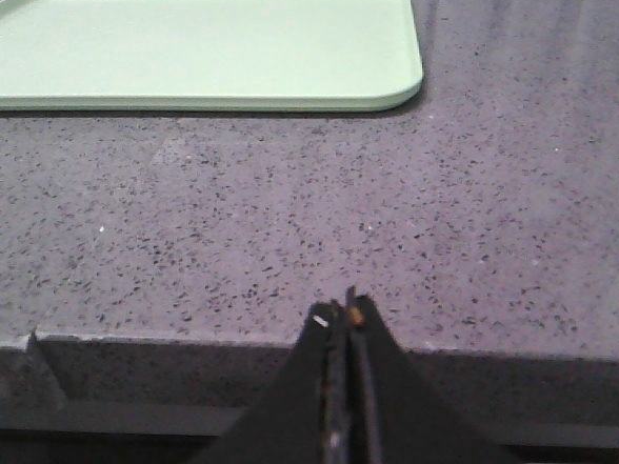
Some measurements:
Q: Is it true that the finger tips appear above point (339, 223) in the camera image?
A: no
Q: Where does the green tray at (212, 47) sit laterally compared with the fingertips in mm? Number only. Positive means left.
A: 97
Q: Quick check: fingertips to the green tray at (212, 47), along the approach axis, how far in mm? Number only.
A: 310
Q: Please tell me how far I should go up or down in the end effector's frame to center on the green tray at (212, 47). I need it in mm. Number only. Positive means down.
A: -40
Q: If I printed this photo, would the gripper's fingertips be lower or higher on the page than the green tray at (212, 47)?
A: lower
